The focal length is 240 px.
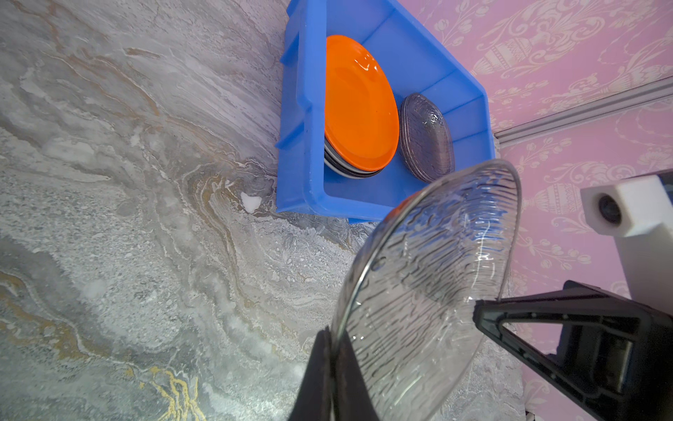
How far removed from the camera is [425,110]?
421mm

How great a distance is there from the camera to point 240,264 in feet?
0.740

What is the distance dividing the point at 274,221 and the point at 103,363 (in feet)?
0.515

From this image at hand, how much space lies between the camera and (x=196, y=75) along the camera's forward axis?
0.733 ft

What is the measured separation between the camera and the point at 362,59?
11.70 inches

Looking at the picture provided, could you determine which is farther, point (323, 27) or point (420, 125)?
point (420, 125)

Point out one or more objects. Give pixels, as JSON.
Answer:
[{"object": "smoky glass plates", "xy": [426, 137]}]

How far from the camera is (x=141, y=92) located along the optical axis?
0.642ft

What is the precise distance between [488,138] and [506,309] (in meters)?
0.334

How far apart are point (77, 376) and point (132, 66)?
0.216 meters

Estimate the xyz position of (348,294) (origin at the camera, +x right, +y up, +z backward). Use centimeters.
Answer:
(0.5, -3.0, -8.5)

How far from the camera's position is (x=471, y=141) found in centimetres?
42.3

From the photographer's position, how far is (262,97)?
0.262m

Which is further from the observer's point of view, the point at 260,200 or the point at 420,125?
the point at 420,125

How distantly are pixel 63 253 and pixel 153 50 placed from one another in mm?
165

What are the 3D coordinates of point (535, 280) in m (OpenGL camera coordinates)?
(0.561, -0.191, -0.656)

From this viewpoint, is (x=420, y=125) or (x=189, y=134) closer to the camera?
(x=189, y=134)

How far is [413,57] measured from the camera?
337 mm
